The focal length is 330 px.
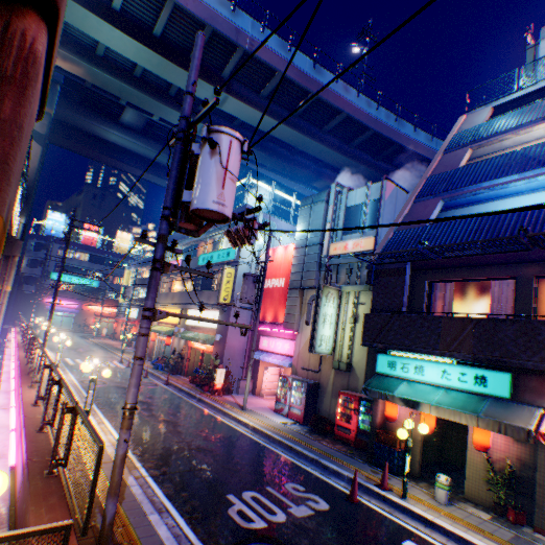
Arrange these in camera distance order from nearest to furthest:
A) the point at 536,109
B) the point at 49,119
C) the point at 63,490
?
the point at 63,490
the point at 536,109
the point at 49,119

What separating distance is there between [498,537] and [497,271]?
7179 mm

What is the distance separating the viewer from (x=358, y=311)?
53.0ft

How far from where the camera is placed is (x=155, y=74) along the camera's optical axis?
29818 millimetres

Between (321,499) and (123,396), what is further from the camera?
(123,396)

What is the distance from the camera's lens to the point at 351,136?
34.2 meters

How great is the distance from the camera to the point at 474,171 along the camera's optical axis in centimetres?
1330

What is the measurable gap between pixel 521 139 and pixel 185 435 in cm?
1820

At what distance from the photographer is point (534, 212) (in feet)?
31.9

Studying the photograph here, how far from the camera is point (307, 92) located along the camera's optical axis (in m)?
29.5

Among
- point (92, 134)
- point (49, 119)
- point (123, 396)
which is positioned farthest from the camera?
point (92, 134)

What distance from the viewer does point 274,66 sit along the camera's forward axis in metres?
27.1

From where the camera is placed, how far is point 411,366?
37.6ft

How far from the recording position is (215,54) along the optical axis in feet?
88.8

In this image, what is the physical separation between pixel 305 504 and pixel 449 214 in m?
12.1

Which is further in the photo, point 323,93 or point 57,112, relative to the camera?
point 57,112

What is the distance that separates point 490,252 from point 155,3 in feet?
86.9

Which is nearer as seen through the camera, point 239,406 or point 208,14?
point 239,406

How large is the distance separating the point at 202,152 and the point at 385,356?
9.73m

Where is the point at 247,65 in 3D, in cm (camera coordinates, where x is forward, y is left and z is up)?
(2767, 193, 1621)

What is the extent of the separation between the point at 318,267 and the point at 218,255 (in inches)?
363

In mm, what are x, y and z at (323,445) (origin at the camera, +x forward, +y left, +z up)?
(13112, -2066, -7066)

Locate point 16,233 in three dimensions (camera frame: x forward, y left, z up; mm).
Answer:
(29709, 22577, 3331)
